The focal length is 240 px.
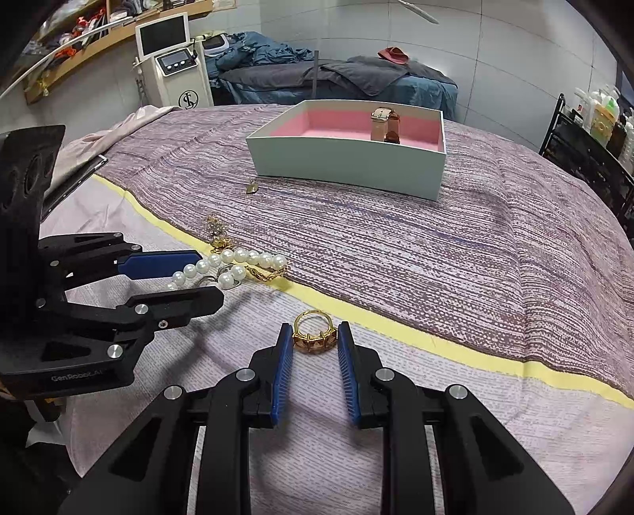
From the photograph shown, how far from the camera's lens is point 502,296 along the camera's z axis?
124mm

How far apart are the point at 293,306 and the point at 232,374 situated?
0.231 ft

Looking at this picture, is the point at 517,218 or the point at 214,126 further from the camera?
the point at 214,126

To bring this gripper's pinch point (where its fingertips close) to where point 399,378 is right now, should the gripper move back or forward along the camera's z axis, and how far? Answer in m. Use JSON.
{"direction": "back", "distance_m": 0.054}

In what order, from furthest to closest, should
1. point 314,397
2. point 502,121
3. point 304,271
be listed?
point 502,121
point 304,271
point 314,397

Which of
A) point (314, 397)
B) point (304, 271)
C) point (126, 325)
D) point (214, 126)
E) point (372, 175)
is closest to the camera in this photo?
point (126, 325)

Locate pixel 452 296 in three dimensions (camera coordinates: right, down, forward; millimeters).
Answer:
(84, 18, 133)

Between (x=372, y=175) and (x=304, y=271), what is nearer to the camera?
(x=304, y=271)

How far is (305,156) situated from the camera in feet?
0.71

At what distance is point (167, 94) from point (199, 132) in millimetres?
1078

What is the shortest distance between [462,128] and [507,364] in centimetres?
38.3

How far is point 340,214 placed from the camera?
0.20 m

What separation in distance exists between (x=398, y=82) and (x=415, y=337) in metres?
0.86

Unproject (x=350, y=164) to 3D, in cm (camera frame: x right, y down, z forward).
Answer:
(3.1, -9.2, 20.3)

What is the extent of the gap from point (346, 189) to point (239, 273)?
132 mm

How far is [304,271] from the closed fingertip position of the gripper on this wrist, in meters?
0.05

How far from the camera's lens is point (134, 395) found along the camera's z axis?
0.10 meters

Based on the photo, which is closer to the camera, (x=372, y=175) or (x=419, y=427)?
(x=419, y=427)

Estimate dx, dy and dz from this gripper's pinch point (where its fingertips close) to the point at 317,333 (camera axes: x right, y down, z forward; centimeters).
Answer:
(-0.1, 0.0, 0.1)

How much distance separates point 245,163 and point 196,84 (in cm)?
135.9

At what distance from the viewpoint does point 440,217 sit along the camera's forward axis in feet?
0.59

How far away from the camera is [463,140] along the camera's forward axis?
269mm

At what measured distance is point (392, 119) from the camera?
0.774ft

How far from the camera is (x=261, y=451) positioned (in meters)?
0.09

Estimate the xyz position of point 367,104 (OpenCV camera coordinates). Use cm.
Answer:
(6.8, -21.8, 27.0)

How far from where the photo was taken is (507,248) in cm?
14.7

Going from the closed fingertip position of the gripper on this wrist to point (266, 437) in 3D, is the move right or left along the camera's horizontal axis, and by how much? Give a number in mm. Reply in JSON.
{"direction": "left", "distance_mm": 25}
